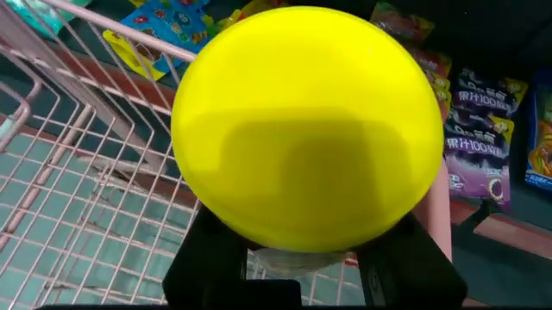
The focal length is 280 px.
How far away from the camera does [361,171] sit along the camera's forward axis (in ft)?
0.228

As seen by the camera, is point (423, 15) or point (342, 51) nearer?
point (342, 51)

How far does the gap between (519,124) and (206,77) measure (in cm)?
59.0

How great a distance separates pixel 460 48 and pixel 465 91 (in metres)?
0.092

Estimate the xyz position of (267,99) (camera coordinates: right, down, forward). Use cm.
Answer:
(-0.3, -1.7, 7.7)

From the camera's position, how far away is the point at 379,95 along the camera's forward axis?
0.076 meters

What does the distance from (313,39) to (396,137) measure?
0.037 meters

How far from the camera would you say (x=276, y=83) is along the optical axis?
0.078 meters

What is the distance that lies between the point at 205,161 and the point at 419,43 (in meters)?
0.582

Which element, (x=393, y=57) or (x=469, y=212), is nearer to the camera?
(x=393, y=57)

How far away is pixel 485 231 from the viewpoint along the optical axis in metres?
0.442

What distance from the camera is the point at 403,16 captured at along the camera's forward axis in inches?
19.98

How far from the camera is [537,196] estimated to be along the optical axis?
1.430 ft

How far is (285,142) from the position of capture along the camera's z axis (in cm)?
7.3

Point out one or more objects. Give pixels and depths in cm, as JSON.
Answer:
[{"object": "yellow lid", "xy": [306, 129], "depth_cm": 7.4}]

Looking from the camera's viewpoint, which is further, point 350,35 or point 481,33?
point 481,33

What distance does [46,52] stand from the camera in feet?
0.910

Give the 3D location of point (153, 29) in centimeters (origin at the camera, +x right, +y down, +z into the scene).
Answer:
(-19.0, -20.1, 42.9)
